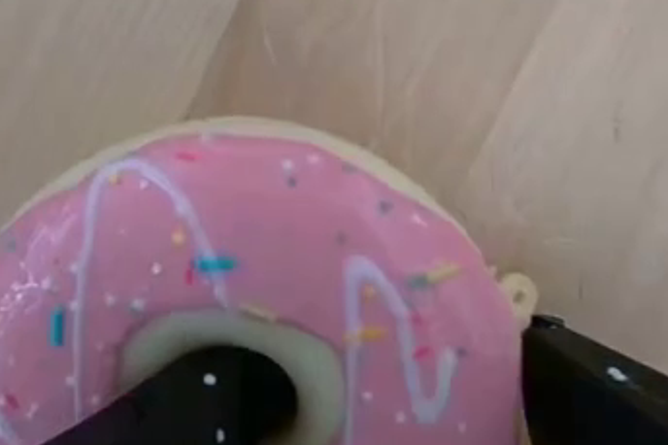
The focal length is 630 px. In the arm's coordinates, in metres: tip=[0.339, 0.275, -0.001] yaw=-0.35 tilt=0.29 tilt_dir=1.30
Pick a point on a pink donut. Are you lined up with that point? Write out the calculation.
Pink donut: at (230, 222)
Spot straight below the gripper: (390, 338)
Offset right in the image ≈ -0.023 m
Offset up in the image ≈ 0.022 m
Image right, in the arm's axes = (cos(yaw), sin(yaw)) = (cos(-0.35), sin(-0.35)) = (0.939, -0.343)
Image up, in the arm's axes = (-sin(yaw), cos(yaw)) = (0.343, 0.939)
Move = offset right · image right + offset up · image up = -0.023 · (0.939, -0.343) + 0.022 · (0.343, 0.939) = (-0.014, 0.029) m
New position = tip + move = (0.339, 0.275) + (-0.014, 0.029) = (0.325, 0.304) m
Length of the move = √((-0.014)² + 0.029²) = 0.032 m
Lined up (within 0.02 m)? 0.032 ≥ 0.02, so no
